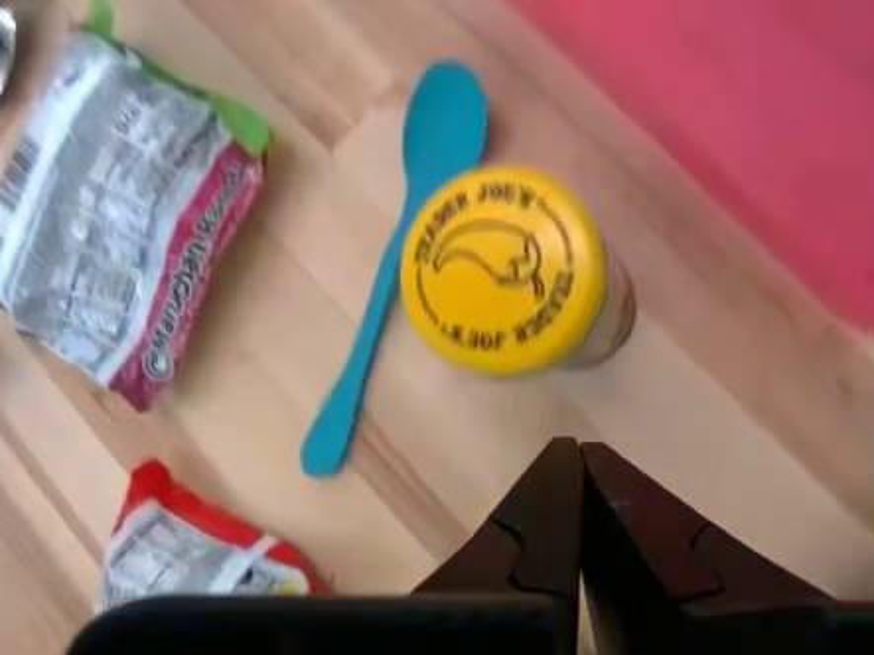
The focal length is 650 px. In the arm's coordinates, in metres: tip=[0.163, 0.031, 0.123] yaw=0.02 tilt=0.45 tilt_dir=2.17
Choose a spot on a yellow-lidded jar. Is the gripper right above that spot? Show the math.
Yellow-lidded jar: at (504, 271)
Spot straight below the gripper: (646, 413)
Gap right in the image ≈ -0.024 m
Gap up in the image ≈ 0.039 m
Image right, in the arm's axes = (cos(yaw), sin(yaw)) = (cos(0.02), sin(0.02)) = (1.000, 0.020)
Image up, in the arm's axes = (-sin(yaw), cos(yaw)) = (-0.020, 1.000)
Move = gap right * image right + gap up * image up = -0.024 * (1.000, 0.020) + 0.039 * (-0.020, 1.000) = (-0.025, 0.039) m
Goal = tip + move = (0.163, 0.031) + (-0.025, 0.039) = (0.138, 0.070) m
Length of the move = sqrt((-0.025)^2 + 0.039^2) = 0.046 m
Lined up (within 0.02 m)? 0.046 >= 0.02, so no
